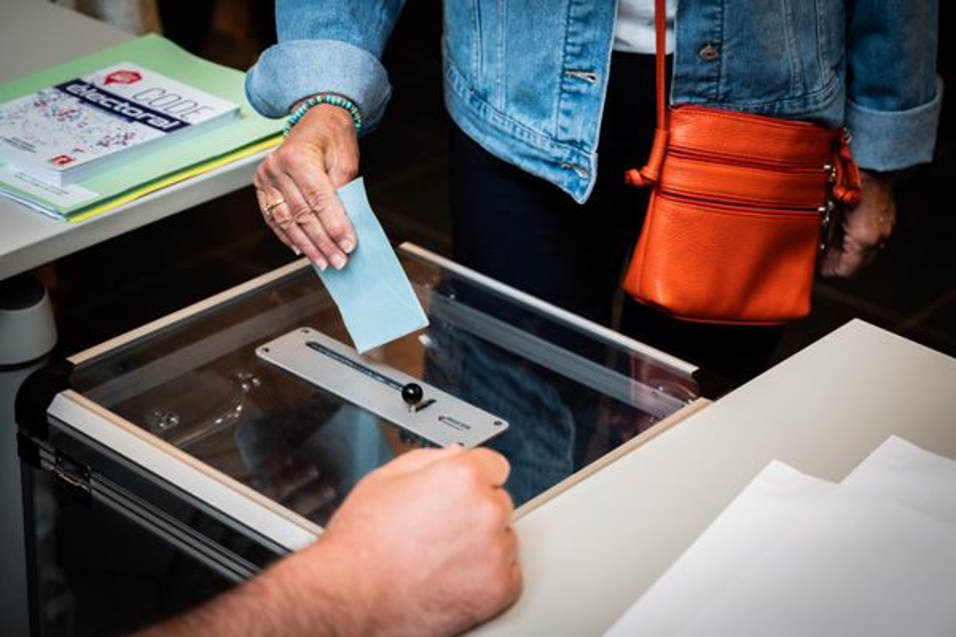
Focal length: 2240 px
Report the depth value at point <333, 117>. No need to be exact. 7 feet
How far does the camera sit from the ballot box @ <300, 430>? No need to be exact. 6 feet
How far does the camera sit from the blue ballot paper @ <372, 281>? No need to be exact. 6 feet
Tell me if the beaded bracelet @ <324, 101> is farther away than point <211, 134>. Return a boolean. False
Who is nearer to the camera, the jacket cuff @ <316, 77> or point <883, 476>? Point <883, 476>
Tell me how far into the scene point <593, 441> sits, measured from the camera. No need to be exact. 6 feet
